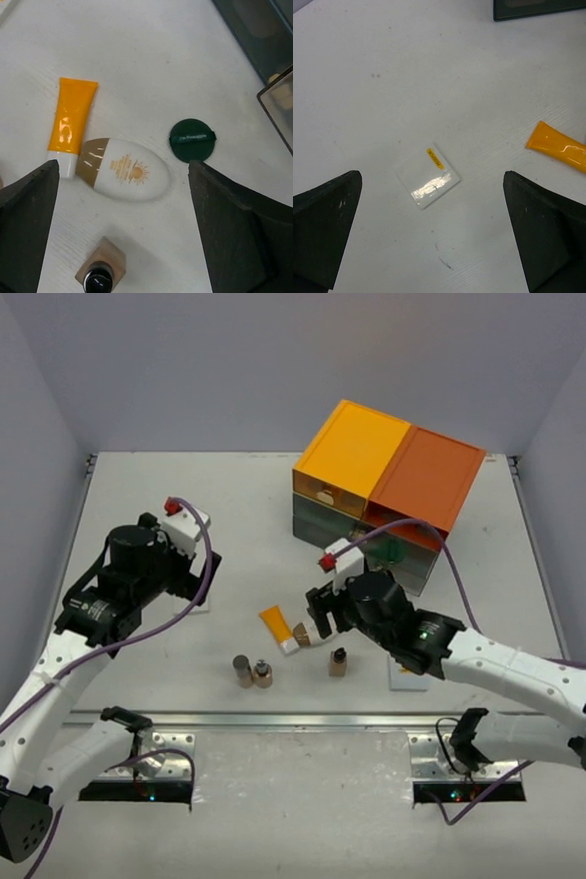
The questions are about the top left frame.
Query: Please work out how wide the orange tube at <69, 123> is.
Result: Probably around 0.034m.
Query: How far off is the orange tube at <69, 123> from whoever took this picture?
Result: Depth: 0.307m.
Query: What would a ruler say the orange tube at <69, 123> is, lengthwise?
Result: 0.114m, roughly.
